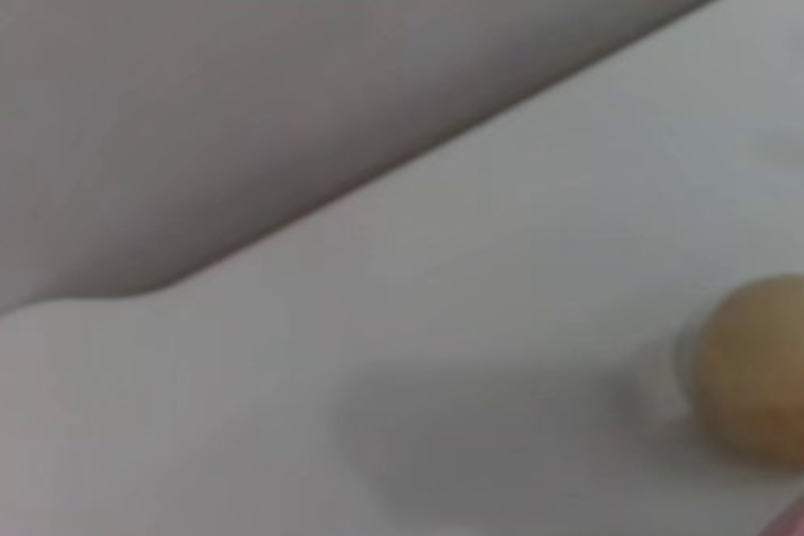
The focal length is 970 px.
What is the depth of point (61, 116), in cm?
31.0
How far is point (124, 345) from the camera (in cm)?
36.1
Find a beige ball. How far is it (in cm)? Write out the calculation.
Position in the image: (803, 363)
Endpoints: (803, 275), (803, 466)
Size in pixels = 466 − 275 = 191 px
Real size ≈ 5.8 cm
Distance from the camera = focal length × real size ÷ size in pixels = 970 × 5.8 ÷ 191 = 29.5 cm
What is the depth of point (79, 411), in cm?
34.9
